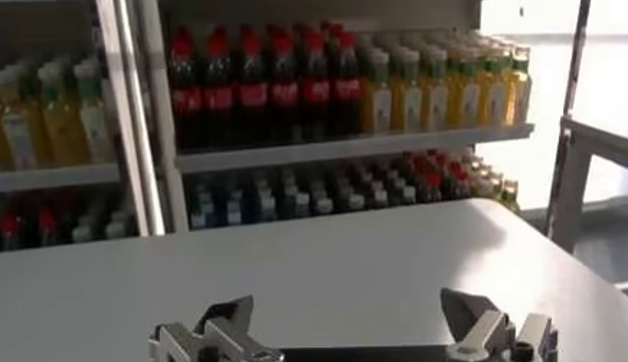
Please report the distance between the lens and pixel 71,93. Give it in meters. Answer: Close to 1.003 m.
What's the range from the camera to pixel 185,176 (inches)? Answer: Roughly 49.1 in from the viewpoint.
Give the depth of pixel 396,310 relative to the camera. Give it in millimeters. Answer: The camera is 395 mm from pixel 396,310.
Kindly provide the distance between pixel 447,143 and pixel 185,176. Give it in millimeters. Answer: 674 mm or so.
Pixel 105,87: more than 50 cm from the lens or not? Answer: yes
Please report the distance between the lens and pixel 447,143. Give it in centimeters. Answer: Roughly 114.3 cm.
